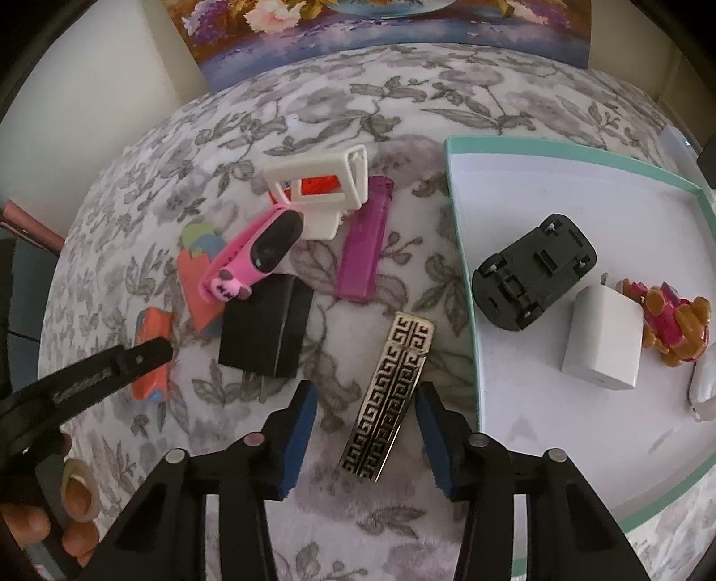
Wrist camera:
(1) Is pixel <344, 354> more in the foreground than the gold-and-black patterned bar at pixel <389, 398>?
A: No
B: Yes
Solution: A
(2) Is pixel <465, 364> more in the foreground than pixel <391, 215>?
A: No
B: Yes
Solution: B
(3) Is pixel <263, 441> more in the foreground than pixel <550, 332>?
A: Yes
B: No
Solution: A
